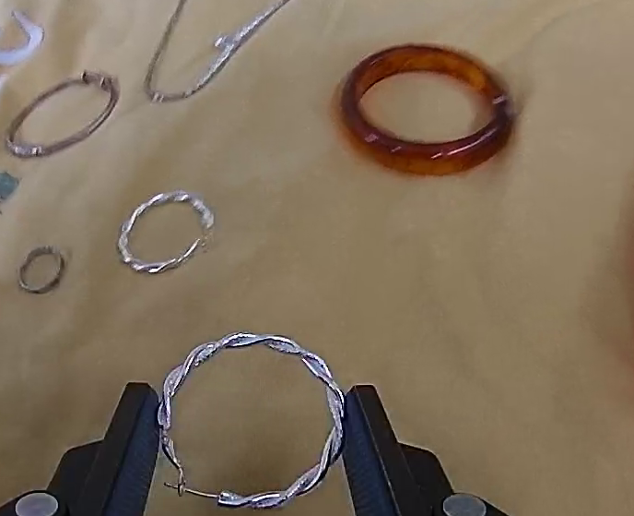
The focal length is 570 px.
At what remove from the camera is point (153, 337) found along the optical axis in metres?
0.187

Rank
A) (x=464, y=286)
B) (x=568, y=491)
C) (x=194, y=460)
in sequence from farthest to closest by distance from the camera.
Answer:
(x=464, y=286) → (x=194, y=460) → (x=568, y=491)

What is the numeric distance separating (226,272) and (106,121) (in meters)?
0.124

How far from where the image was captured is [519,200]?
20.1 centimetres

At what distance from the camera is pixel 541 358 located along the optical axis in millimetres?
164

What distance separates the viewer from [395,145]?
21.9 cm

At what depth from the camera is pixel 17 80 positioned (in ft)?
1.007

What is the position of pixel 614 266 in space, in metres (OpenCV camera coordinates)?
(0.103, 0.003, 0.178)

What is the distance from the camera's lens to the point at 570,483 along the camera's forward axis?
0.139 m

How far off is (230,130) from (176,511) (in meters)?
0.161

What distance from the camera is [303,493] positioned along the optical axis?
5.85 inches

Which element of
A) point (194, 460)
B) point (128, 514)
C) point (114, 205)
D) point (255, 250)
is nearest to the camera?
point (128, 514)

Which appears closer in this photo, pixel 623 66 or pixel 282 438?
pixel 282 438

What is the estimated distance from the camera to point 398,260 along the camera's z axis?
0.635 ft

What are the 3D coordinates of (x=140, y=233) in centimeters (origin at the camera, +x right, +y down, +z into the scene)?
(-6.9, -1.0, 21.7)

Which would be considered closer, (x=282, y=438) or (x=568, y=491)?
(x=568, y=491)

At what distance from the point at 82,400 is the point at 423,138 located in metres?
0.163

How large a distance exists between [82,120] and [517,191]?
0.213m

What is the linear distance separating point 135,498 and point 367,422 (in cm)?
4.4

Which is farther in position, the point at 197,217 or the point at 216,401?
the point at 197,217

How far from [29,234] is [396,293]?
0.516ft

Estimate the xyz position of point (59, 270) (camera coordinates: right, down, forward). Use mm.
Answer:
(-102, 5, 210)

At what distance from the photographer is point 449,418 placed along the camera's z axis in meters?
0.158
